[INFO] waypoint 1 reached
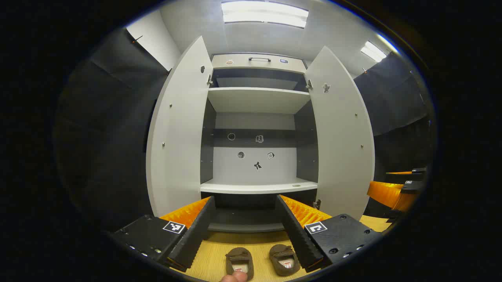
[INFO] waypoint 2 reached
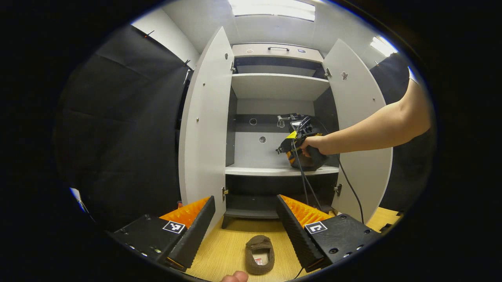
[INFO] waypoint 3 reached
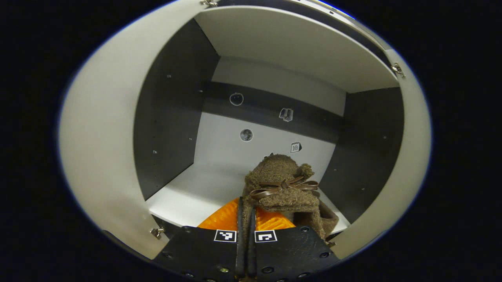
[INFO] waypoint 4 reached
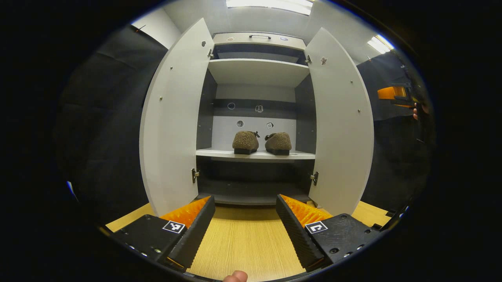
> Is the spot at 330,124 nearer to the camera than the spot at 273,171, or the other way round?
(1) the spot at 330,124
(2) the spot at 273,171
1
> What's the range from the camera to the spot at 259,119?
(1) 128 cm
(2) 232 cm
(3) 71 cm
3
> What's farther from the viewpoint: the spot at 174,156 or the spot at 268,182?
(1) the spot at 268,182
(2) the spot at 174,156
1
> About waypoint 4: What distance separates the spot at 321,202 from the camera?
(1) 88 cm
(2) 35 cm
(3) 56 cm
2
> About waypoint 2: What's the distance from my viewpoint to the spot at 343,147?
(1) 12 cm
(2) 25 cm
2
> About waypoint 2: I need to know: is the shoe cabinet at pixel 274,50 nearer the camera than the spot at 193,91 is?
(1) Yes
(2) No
2
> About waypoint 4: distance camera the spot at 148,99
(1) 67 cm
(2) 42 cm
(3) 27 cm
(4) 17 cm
4
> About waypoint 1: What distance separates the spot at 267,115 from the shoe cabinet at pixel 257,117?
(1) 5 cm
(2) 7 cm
2
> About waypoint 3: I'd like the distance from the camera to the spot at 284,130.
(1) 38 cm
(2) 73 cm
1
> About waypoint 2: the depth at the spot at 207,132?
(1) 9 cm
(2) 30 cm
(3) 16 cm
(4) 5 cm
2
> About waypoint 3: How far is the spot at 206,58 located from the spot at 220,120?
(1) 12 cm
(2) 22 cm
2
